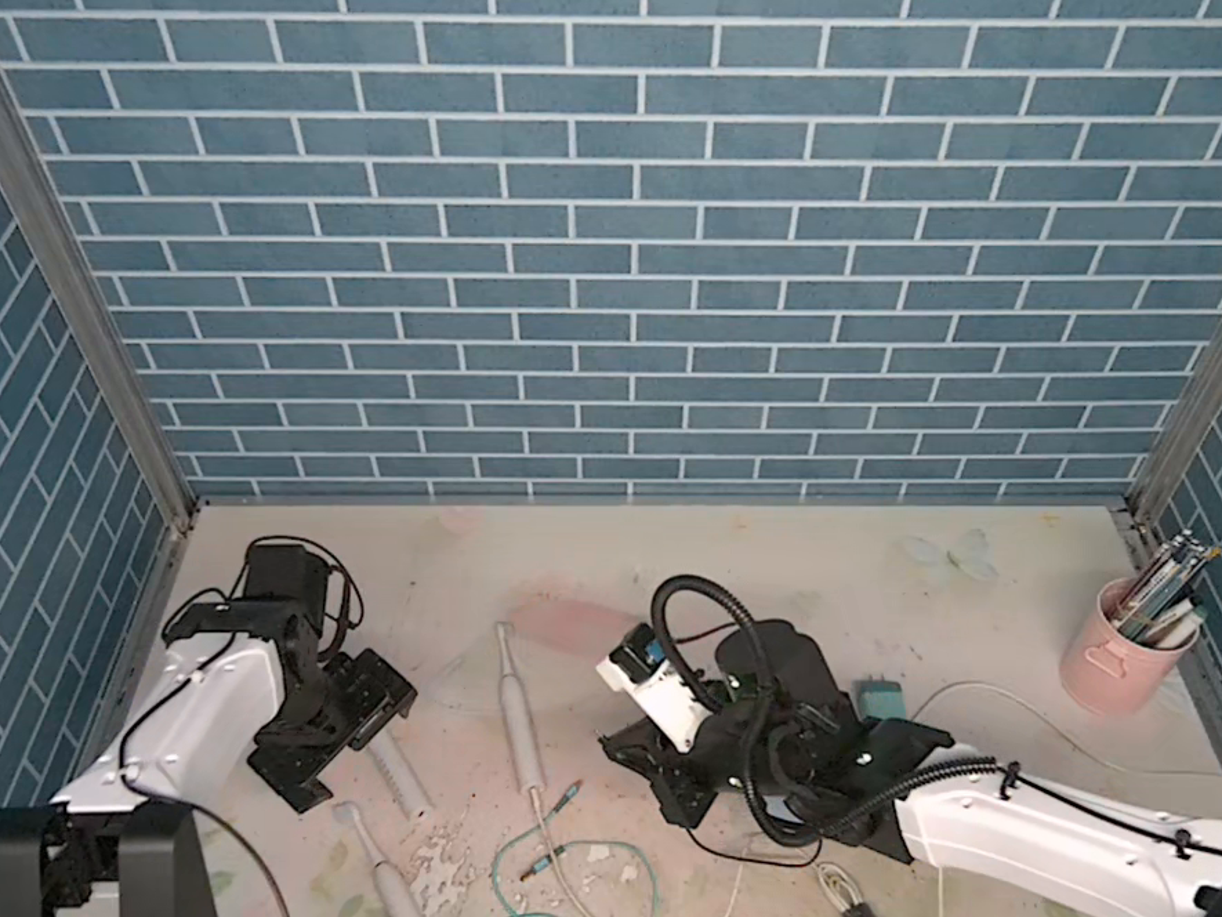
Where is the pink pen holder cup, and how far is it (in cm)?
(1102, 671), 100.2 cm
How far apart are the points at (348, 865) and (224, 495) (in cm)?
54.2
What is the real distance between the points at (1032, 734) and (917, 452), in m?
0.367
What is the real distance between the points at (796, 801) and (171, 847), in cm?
36.9
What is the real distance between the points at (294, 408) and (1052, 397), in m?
0.867
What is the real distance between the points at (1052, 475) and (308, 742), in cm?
94.0
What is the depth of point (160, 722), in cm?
55.1
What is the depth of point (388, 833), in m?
0.954
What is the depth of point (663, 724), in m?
0.739
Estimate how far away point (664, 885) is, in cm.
92.5
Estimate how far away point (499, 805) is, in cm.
97.9
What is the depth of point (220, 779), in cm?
57.2
